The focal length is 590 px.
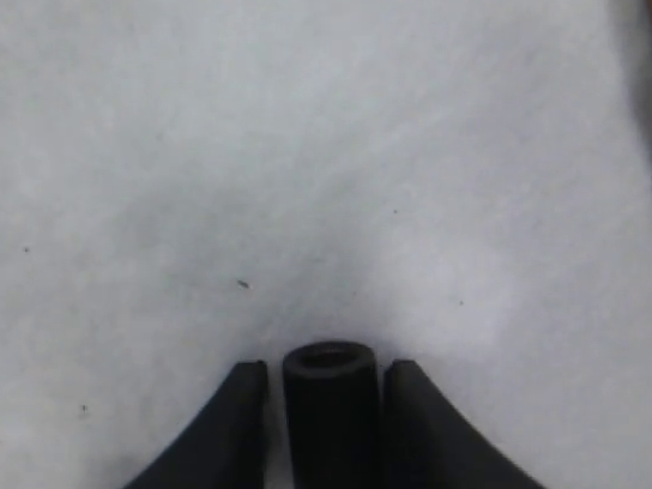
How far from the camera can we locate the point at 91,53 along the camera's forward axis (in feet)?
0.347

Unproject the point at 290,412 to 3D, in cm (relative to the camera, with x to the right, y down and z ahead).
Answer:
(-0.7, 3.1, 11.1)

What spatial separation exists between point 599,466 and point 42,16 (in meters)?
0.143

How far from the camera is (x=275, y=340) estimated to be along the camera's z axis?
0.119 metres

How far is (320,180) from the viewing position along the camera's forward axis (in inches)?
4.45

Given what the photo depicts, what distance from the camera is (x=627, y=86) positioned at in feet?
0.370

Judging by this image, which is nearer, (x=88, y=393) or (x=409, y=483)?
(x=409, y=483)

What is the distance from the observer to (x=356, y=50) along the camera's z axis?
4.27 inches

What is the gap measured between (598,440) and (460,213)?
5.8cm

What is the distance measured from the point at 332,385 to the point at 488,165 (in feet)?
0.168

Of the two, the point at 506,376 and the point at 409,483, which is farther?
the point at 506,376

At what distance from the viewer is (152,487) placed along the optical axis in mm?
71

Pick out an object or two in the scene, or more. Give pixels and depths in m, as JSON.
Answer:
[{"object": "black sleeve", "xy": [333, 442], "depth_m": 0.108}]

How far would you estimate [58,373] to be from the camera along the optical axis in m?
0.118

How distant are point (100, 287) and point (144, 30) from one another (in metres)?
0.049

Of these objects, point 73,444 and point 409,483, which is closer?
point 409,483

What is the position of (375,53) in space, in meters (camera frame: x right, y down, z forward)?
(0.009, -0.036, 0.109)

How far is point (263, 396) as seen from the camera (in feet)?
0.367
